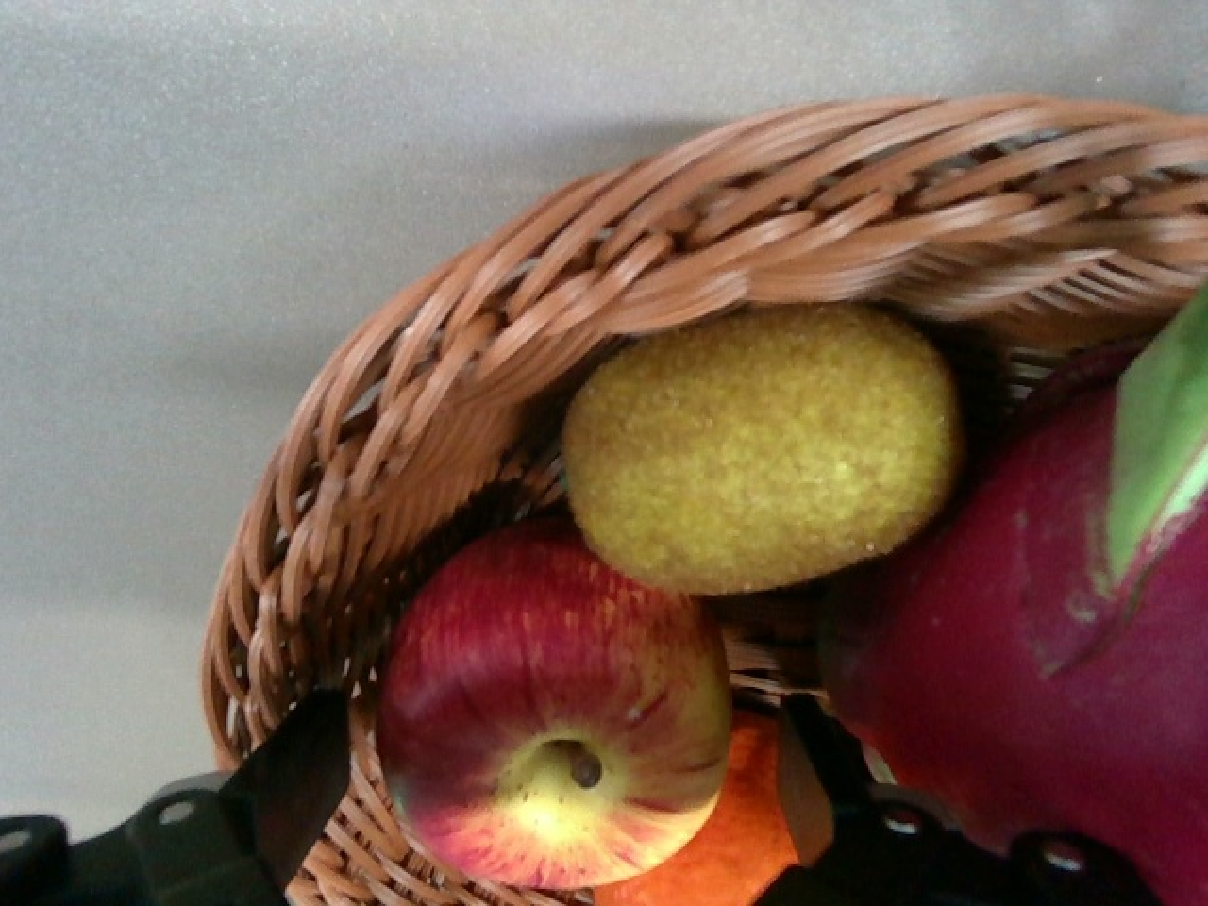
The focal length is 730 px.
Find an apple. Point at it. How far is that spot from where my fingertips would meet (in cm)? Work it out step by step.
Where the fingertips would meet: pixel (564, 737), depth ≈ 16.4 cm
Apple: pixel (552, 703), depth ≈ 12.4 cm
Forward = object depth − fingertip depth = 12.4 − 16.4 = -4.0 cm
Right of the fingertips ≈ 0.0 cm
Down from the fingertips ≈ -2.1 cm
Total distance = √(forward² + right² + down²) = √((-4.0)² + 0.0² + (-2.1)²) = 4.5 cm
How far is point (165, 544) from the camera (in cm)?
19.6
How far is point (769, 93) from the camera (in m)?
0.142
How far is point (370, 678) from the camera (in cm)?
15.7
